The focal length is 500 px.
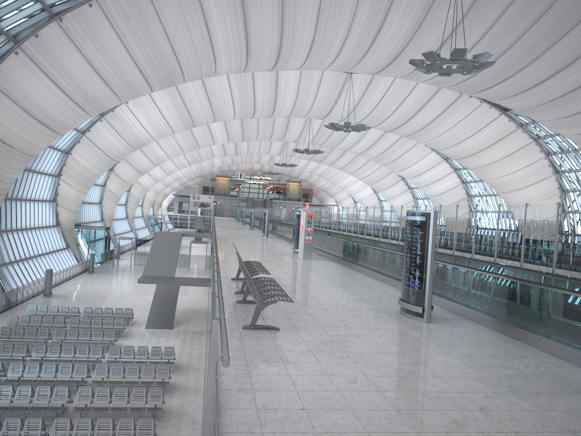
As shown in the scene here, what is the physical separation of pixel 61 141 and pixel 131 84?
548 inches

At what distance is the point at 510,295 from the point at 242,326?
4.27m

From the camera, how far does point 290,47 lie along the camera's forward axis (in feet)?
99.0

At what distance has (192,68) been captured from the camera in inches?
1200

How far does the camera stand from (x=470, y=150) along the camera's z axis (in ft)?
170

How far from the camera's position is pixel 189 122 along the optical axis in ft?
158

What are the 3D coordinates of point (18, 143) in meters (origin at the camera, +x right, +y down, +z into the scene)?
(-15.34, -4.18, 28.38)

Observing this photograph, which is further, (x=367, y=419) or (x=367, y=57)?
(x=367, y=57)

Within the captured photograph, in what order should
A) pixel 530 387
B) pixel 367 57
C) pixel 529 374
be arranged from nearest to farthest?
pixel 530 387 → pixel 529 374 → pixel 367 57

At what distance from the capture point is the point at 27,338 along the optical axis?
2216 centimetres

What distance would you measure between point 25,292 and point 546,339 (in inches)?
1308

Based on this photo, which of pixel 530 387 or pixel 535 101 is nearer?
pixel 530 387

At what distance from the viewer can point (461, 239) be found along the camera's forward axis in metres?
12.7

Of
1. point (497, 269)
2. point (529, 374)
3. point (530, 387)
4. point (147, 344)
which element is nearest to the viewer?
point (530, 387)

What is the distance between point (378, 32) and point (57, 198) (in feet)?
105

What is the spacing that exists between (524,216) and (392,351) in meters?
5.34

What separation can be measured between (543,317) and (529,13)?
2565 cm

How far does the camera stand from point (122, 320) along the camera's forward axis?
25.4 m

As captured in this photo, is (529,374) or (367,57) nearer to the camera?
(529,374)

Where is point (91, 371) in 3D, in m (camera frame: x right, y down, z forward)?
(-7.32, 5.65, 18.52)

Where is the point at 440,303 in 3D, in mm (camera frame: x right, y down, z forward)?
(3016, 1722, 10149)

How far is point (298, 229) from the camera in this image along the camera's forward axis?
20.7 metres

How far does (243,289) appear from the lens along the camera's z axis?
10.2m
